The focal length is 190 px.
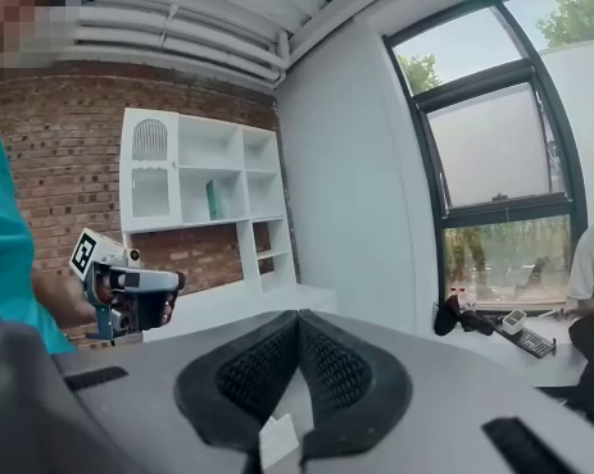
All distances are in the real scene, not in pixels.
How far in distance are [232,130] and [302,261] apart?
1.249 meters

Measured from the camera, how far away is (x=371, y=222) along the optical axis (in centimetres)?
123.8

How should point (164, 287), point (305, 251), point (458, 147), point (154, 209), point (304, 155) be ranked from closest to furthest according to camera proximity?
point (164, 287)
point (154, 209)
point (458, 147)
point (304, 155)
point (305, 251)

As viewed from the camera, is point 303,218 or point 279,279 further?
point 303,218

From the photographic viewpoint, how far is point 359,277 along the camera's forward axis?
137.2 cm

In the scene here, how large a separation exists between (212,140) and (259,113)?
0.661 metres

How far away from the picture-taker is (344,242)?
1.425m

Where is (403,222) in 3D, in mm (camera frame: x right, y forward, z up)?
(639, 1085, 81)

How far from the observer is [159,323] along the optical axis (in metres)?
0.255

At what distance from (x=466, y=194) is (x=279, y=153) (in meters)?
1.605

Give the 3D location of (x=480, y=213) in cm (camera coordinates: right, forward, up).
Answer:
(113.0, 93.4, 12.2)

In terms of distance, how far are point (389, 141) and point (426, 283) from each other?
89.0cm

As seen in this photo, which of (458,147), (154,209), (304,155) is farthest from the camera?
(304,155)

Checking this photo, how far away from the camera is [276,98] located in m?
1.734

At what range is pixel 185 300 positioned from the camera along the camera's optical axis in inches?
44.81

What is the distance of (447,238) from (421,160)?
22.02 inches

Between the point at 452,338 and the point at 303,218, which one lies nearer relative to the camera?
the point at 452,338

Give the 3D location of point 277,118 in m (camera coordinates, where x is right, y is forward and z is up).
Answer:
(-0.198, 1.760, 1.196)

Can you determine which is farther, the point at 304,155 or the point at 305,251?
the point at 305,251

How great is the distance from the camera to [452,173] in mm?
1091

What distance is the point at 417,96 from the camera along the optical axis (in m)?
1.025

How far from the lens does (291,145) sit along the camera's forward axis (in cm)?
167.6

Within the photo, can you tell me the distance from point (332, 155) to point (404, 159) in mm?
537
